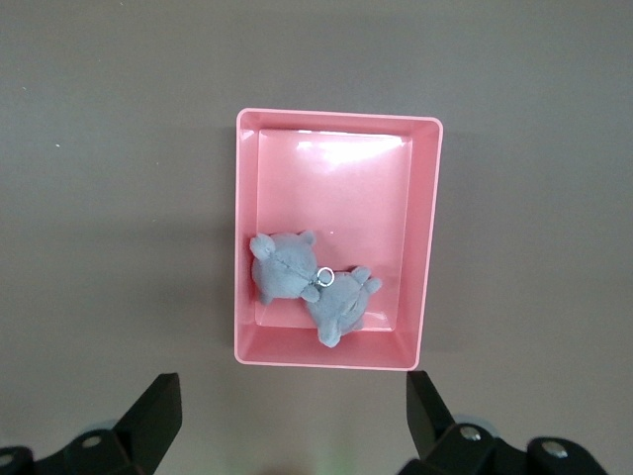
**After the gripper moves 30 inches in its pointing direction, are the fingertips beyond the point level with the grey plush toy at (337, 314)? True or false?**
True

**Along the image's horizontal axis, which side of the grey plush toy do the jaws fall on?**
Left

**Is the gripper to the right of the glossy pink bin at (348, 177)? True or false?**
False

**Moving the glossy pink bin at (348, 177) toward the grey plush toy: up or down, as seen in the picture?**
Down

